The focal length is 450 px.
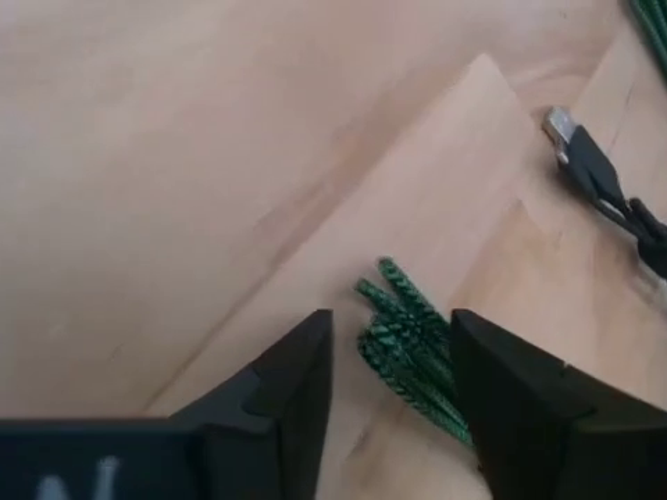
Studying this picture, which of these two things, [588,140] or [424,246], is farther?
[588,140]

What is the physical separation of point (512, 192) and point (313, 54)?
0.09m

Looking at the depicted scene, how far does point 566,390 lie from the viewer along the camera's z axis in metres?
0.06

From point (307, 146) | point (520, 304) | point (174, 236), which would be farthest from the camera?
point (520, 304)

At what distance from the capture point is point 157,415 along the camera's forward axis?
95mm

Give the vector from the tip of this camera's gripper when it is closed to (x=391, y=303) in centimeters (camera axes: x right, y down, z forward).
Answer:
(0.1, -0.5, 1.5)

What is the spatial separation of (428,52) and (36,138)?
0.386 ft

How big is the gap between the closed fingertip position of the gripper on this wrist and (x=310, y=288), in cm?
2.5

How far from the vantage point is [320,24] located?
13.1cm

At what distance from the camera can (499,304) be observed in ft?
0.49

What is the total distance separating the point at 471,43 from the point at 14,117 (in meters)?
0.14

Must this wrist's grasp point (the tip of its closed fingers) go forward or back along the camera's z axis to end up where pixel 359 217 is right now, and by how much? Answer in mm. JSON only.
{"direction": "forward", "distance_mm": 19}

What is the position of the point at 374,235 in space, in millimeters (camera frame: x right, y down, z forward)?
(12, -4, 129)

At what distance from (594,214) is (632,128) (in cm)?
6.5

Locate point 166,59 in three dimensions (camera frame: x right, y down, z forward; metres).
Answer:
(-0.039, -0.045, 0.107)

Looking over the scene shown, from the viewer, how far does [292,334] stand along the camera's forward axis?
0.09 m

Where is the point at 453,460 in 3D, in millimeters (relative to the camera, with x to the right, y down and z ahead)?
(36, 63, 131)

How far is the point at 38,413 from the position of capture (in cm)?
8.6

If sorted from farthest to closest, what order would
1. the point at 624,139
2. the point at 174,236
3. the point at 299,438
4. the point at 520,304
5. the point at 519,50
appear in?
1. the point at 624,139
2. the point at 519,50
3. the point at 520,304
4. the point at 174,236
5. the point at 299,438

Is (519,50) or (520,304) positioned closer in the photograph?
(520,304)

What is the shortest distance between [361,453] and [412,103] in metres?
0.11

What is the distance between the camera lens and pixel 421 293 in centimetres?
13.1

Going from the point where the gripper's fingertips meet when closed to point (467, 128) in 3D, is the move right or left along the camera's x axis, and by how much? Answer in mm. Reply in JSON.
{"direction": "right", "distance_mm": 32}

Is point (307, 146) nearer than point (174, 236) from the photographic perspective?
No

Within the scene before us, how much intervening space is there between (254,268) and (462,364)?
2.08 inches

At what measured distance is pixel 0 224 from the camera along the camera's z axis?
0.286 feet

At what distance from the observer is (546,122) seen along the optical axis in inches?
6.98
